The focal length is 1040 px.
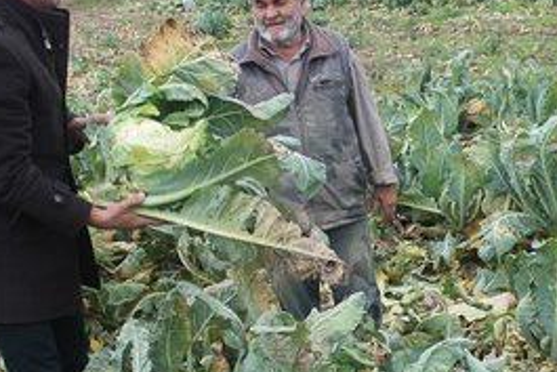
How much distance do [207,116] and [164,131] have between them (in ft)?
0.49

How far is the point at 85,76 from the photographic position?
13.7m

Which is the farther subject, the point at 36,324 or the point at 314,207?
the point at 314,207

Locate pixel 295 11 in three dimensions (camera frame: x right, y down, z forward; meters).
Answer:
(0.06, -0.63, 3.80)

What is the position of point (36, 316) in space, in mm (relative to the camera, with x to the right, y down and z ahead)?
(-705, 386, 3170)

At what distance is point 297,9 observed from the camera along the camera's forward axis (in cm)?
381

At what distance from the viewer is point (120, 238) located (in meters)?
5.26

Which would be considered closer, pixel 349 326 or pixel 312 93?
pixel 349 326

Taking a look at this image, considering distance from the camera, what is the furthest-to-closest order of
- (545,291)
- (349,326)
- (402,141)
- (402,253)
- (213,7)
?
(213,7), (402,141), (402,253), (545,291), (349,326)

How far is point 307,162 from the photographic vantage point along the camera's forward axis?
3149 mm

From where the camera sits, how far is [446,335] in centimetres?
389

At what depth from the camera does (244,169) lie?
304 cm

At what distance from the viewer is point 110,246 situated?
5.23 meters

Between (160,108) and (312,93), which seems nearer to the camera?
(160,108)

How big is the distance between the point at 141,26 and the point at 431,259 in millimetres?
17365

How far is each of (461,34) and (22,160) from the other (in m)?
13.5

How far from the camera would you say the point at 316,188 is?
322cm

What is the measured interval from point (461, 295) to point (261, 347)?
2348 millimetres

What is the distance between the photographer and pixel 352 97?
4015mm

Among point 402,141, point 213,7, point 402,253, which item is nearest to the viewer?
point 402,253

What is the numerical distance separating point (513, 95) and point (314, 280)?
414 centimetres

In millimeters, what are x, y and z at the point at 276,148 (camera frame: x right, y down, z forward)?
(-4, -110, 3080)

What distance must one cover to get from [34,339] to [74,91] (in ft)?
31.0
